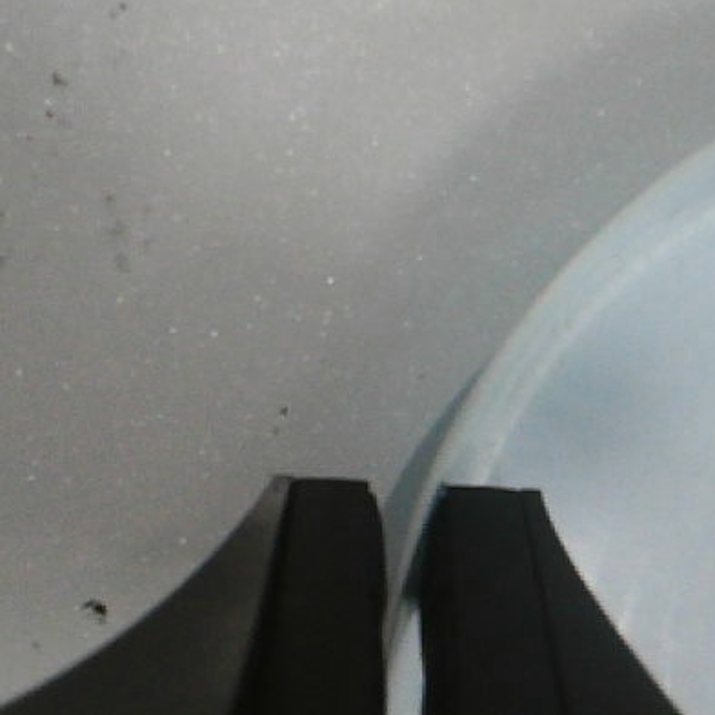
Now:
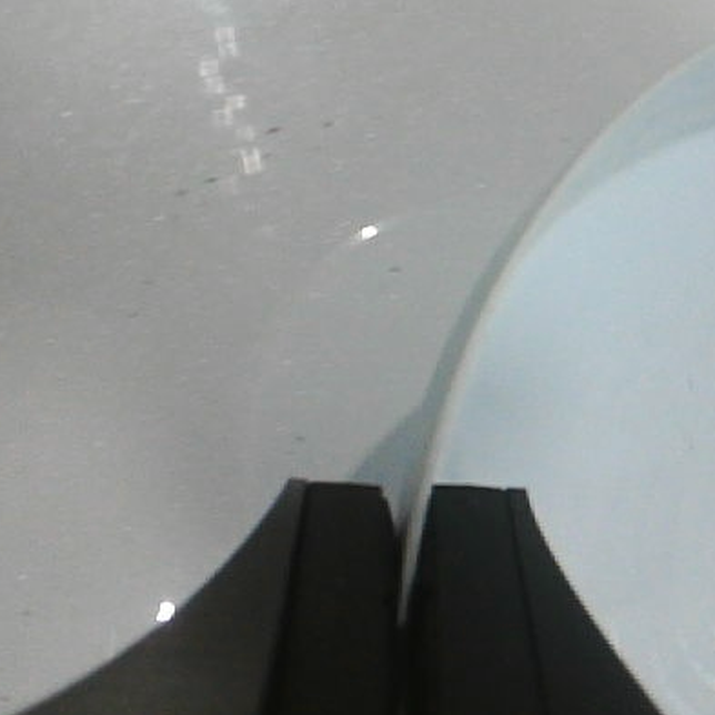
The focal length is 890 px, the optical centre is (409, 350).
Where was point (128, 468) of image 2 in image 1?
[455, 214]
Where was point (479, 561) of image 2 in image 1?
on the gripper
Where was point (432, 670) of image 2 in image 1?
on the gripper
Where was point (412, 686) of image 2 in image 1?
on the gripper
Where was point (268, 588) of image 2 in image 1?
on the gripper
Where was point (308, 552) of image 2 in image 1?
on the gripper
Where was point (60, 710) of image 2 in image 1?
on the gripper
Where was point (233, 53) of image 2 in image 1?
out of view
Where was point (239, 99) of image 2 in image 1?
out of view
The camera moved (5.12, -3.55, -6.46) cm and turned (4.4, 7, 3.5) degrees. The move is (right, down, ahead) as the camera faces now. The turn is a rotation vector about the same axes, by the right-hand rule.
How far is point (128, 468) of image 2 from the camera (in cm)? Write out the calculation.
In image 1: (455, 214)
Lens distortion: small
Without the rotation = (455, 214) rotated by (-4.4, -7, -3.5) degrees = (340, 284)
Shift in x = 340 − 128 = 212 px
Pixels from centre = 340 − 409 = -69 px
Depth = (focal length × move right − pixels from centre × move ahead) ÷ shift = (890 × 5.12 − (-69) × (-6.46)) ÷ 212 = (4556.8 − 445.74) ÷ 212 = 4111.06 ÷ 212 = 19.4 cm
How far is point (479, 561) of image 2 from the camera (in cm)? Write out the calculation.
In image 1: it moves with the camera, so can't triangulate
Depth by eye ≈ 9.8 cm
